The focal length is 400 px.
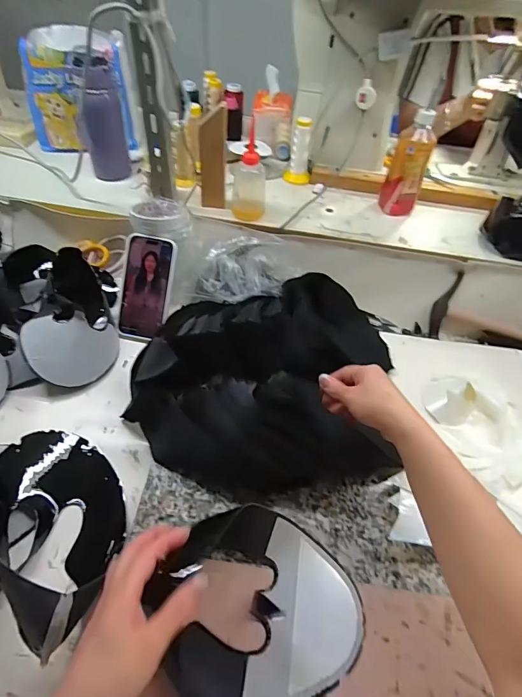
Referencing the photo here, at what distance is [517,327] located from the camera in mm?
769

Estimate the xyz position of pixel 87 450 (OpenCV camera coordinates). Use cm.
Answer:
(-23.1, 13.5, 53.1)

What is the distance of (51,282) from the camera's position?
2.140ft

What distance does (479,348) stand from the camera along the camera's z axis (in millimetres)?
694

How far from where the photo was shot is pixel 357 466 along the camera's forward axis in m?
0.519

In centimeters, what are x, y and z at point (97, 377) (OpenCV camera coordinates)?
(-24.8, 4.4, 60.3)

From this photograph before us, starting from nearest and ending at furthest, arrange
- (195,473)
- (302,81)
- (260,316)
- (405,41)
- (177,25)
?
1. (195,473)
2. (260,316)
3. (405,41)
4. (302,81)
5. (177,25)

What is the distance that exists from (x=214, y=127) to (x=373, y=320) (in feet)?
1.474

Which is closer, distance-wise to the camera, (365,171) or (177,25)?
(365,171)

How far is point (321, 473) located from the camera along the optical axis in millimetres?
510

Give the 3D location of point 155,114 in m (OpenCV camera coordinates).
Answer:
(-0.158, -0.348, 0.594)

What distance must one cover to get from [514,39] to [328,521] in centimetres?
95.0

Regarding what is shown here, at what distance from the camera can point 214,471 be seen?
1.598ft

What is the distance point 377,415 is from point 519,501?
0.255 metres

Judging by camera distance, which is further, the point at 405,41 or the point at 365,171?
the point at 365,171

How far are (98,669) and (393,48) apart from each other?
0.978 meters

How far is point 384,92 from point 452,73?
41.4 centimetres

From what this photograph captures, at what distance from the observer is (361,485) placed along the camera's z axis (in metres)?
0.509

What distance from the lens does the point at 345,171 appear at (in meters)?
0.891

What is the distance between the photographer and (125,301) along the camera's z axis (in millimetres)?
660

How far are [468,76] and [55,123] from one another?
1.023 metres

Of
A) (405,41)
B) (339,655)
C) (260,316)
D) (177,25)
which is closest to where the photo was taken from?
(339,655)

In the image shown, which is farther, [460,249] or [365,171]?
[365,171]
